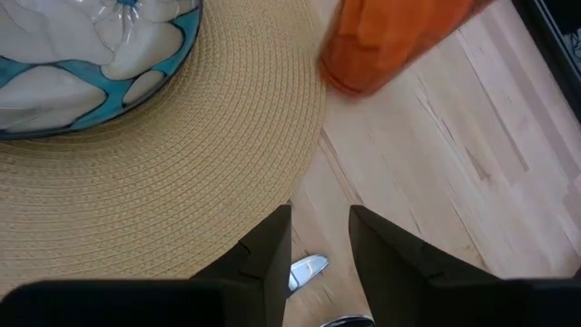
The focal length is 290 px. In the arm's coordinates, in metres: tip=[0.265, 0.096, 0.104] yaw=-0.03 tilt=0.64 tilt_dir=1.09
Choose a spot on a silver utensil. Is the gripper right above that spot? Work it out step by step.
Silver utensil: at (309, 270)
Going straight down, the gripper lands at: (257, 223)
Offset right in the image: about 0.041 m
Offset up in the image: about -0.034 m
Image right, in the arm's axes = (cos(yaw), sin(yaw)) = (cos(-0.03), sin(-0.03)) = (1.000, -0.030)
Image up, in the arm's axes = (-sin(yaw), cos(yaw)) = (0.030, 1.000)
Move = offset right * image right + offset up * image up = 0.041 * (1.000, -0.030) + (-0.034) * (0.030, 1.000) = (0.040, -0.035) m
Target = tip + move = (0.265, 0.096) + (0.040, -0.035) = (0.305, 0.061) m
Distance to move = sqrt(0.040^2 + (-0.035)^2) = 0.053 m
Lined up (within 0.02 m)? 0.053 >= 0.02, so no
